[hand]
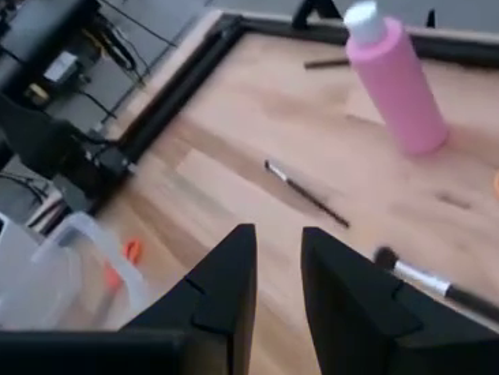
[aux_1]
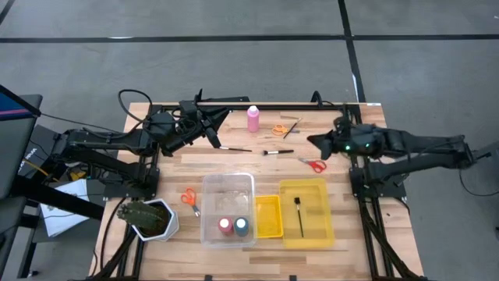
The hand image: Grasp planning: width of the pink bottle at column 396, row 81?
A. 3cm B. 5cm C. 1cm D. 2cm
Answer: B
